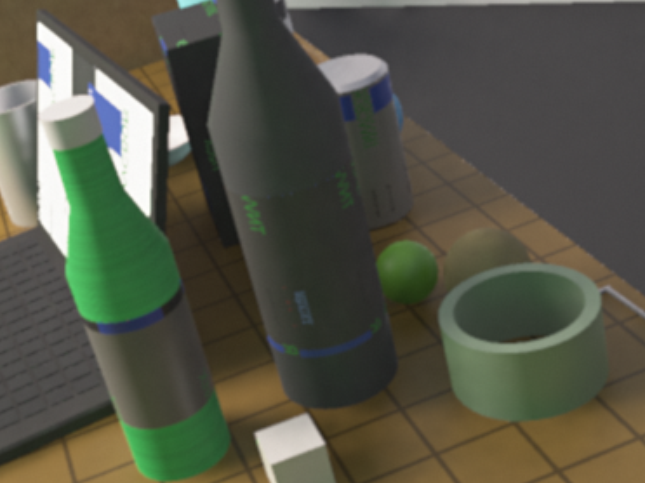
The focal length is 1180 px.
**How far does the camera sit from the spot at pixel (400, 153) in cm? A rough figure will do. Say it as you would aloud.**
ninety centimetres

**Does the spot at pixel (558, 367) fall at a range of less than 39 centimetres from the camera?**
no

**Which object lies further away from the lens, the ball @ (407, 271) or the block @ (296, 461)?**
the ball

**Looking at this photo, is the spot at pixel (221, 164) farther from the camera than the spot at pixel (2, 89)?**
no

**Camera-to-spot at pixel (258, 219) range in cm? A rough figure will do. Say it as you would aloud.**
sixty-seven centimetres

**what depth is the spot at pixel (430, 263) at
(Unit: cm) A rough figure will do. Say it as you would aloud.**
seventy-nine centimetres

**Tell me the distance from the viewpoint to the spot at pixel (359, 325). (Unit: cm) A rough figure will do. Say it as you would aloud.**
seventy centimetres

